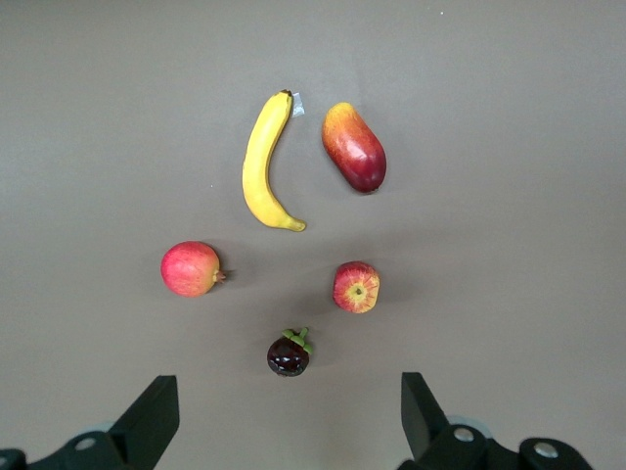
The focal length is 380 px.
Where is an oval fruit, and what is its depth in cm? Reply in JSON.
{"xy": [350, 144], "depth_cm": 47.5}
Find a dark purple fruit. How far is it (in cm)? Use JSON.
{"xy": [288, 354], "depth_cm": 54.0}
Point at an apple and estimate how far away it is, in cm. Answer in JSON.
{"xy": [357, 279], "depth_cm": 50.4}
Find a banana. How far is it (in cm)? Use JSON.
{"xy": [261, 201], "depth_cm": 51.1}
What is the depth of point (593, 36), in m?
0.494
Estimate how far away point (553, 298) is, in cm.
56.2
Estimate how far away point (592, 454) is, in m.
0.612
